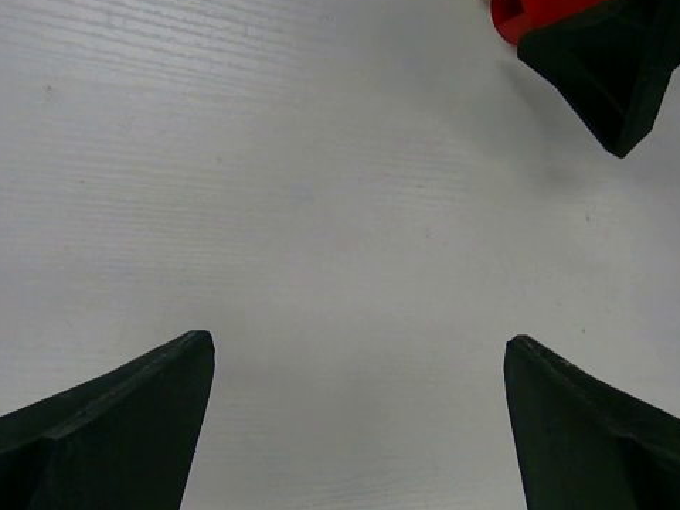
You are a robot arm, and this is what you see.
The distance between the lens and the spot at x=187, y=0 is 25.8cm.
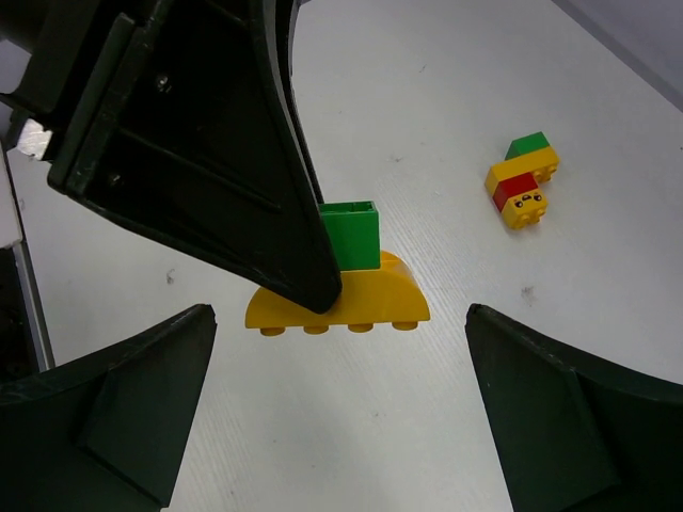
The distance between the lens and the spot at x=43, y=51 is 10.2cm.
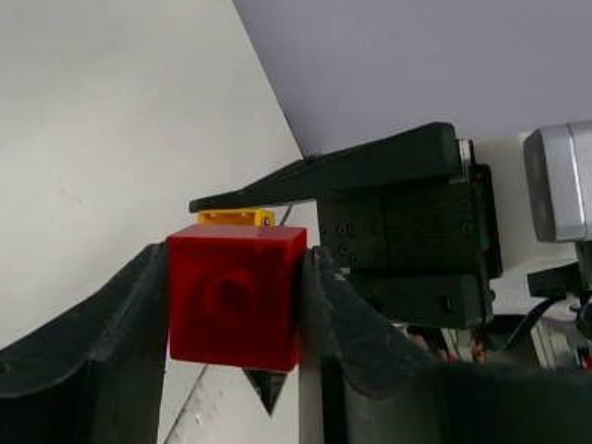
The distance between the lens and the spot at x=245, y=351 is 14.3cm.
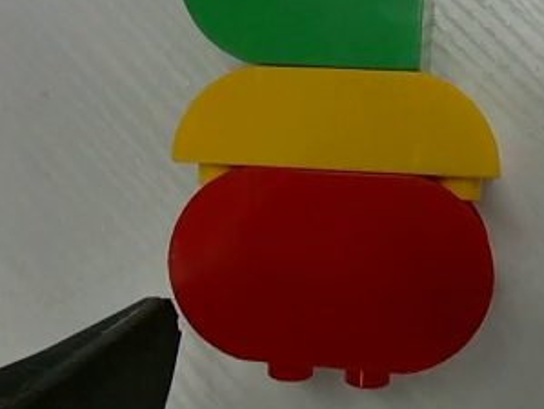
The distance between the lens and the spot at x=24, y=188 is 18.7cm.
